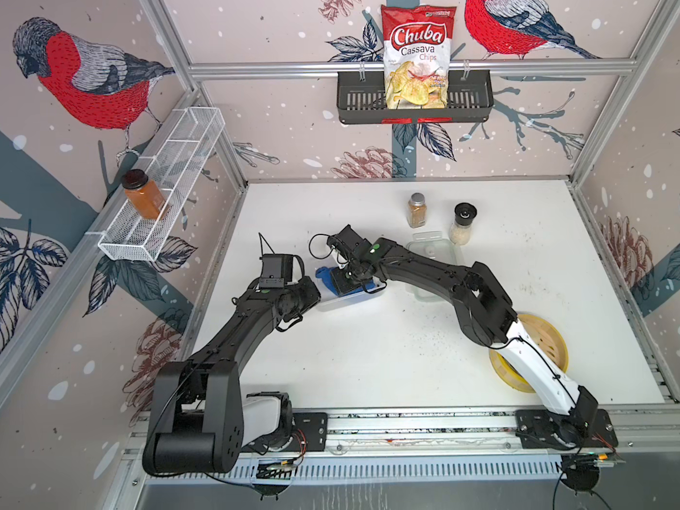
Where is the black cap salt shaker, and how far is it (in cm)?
(465, 213), 98.8 cm
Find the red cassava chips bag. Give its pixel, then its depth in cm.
(417, 40), 86.5 cm
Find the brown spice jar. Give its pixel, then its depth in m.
(417, 209), 1.040 m
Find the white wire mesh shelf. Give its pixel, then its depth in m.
(174, 160), 0.853 m
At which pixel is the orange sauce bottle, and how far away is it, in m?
(143, 196), 0.672 m
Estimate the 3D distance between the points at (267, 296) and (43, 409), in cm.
39.4
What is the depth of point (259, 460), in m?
0.726
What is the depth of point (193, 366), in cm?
44.7
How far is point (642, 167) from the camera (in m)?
0.950
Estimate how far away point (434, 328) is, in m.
0.895
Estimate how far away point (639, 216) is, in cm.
96.2
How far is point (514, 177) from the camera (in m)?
1.267
